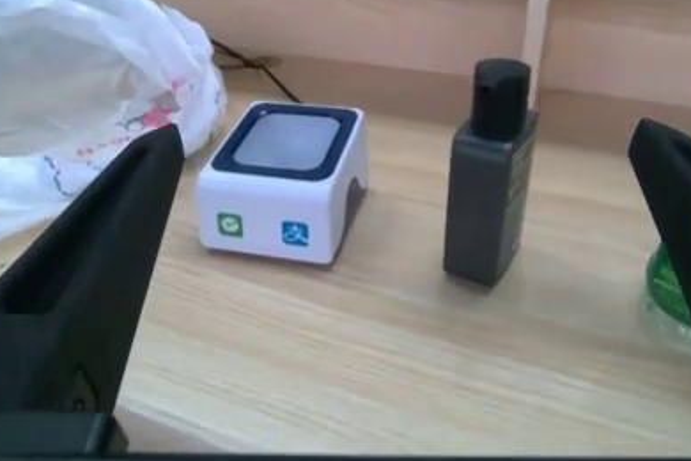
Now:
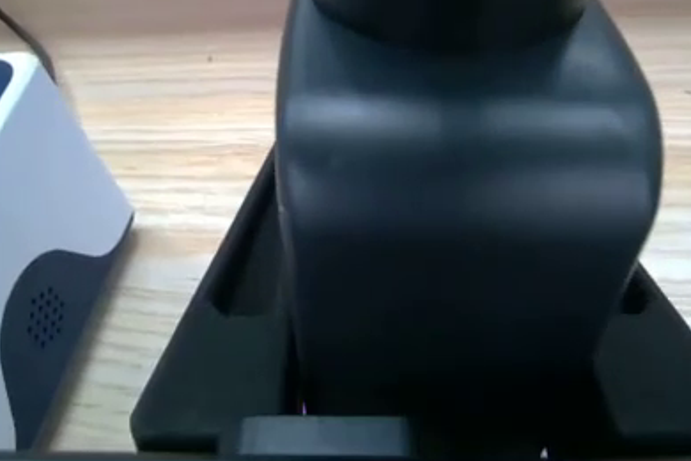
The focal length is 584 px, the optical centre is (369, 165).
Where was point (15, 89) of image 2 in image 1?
[359, 121]
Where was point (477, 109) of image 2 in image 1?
[505, 136]
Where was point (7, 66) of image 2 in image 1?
[355, 112]
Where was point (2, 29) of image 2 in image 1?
[278, 90]
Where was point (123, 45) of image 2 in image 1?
hidden
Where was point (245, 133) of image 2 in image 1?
[410, 161]
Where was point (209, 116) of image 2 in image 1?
[393, 151]
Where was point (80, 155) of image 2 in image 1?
[365, 148]
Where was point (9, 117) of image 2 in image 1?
[358, 129]
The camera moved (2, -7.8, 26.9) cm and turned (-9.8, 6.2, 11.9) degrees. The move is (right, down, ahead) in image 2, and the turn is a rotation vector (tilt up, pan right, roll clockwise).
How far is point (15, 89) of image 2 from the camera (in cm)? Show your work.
In image 1: (359, 121)
Lens distortion: small
Without the rotation = (359, 121) rotated by (9.8, -6.2, -11.9) degrees = (275, 28)
Parallax in x = 275 - 15 = 260 px
Pixels from centre = 275 - 369 = -94 px
Depth = (focal length * move right - pixels from centre * move ahead) / parallax = (584 * 2 - (-94) * 26.9) / 260 = (1168 - (-2528.6)) / 260 = 3696.6 / 260 = 14.2 cm
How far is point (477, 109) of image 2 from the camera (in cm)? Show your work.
In image 1: (505, 136)
Lens distortion: small
Without the rotation = (505, 136) rotated by (9.8, -6.2, -11.9) degrees = (423, 15)
Parallax in y = 15 - 109 = -94 px
Pixels from centre = 15 - 165 = -150 px
Depth = (focal length * move down - pixels from centre * move ahead) / parallax = (584 * (-7.8) - (-150) * 26.9) / (-94) = (-4555.2 - (-4035)) / (-94) = -520.2 / (-94) = 5.5 cm
